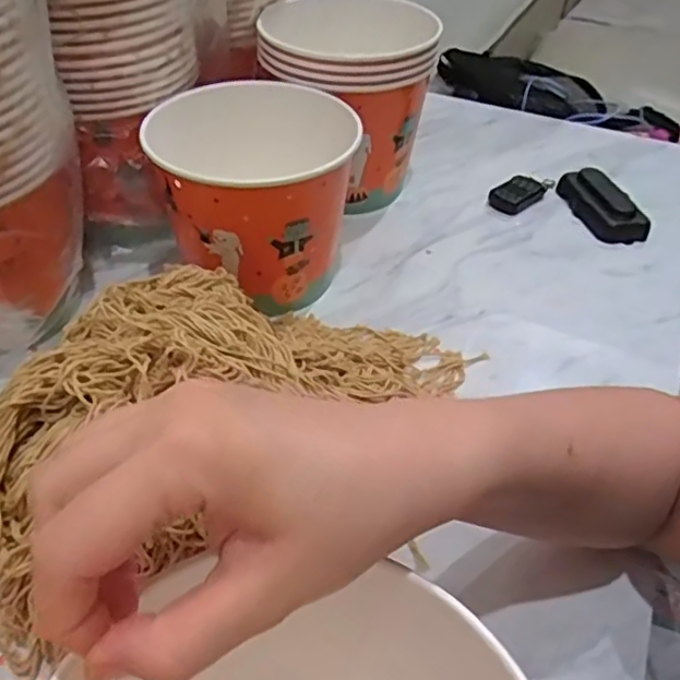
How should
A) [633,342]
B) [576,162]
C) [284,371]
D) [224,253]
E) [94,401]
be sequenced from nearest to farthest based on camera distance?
[94,401] < [284,371] < [224,253] < [633,342] < [576,162]

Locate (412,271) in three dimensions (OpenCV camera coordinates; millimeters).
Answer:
(64, -61, 582)

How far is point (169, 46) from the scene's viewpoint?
49.3 cm

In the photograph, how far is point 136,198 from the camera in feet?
1.807

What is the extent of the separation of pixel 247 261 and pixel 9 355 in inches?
7.64

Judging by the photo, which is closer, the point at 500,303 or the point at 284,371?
the point at 284,371

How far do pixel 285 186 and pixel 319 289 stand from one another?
0.411 feet

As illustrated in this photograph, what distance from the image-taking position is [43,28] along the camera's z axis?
1.235 feet

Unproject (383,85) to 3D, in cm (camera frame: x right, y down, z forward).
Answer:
(3.6, -21.3, 55.0)

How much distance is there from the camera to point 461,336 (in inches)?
20.48

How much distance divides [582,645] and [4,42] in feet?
1.511

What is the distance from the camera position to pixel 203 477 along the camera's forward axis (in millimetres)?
174

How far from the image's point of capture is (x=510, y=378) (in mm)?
497

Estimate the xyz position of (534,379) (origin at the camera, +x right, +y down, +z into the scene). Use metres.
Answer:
(0.146, 0.030, 0.497)

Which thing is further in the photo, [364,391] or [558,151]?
[558,151]

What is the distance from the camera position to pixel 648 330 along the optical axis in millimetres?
540

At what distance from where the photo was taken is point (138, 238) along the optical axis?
0.586 metres

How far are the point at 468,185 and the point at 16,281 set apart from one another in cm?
45.6

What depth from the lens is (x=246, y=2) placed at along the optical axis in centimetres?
58.1

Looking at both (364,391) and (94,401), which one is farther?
(364,391)

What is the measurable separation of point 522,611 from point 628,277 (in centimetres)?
33.4

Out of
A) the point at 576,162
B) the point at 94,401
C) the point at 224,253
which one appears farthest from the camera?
the point at 576,162

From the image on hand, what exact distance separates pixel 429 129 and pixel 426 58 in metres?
0.235
